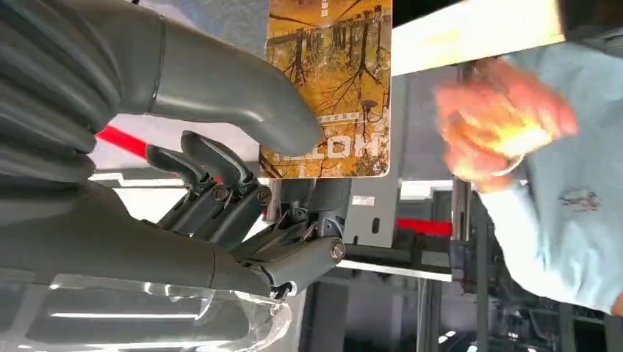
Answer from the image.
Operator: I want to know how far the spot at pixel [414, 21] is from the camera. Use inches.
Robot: Approximately 14.9 in
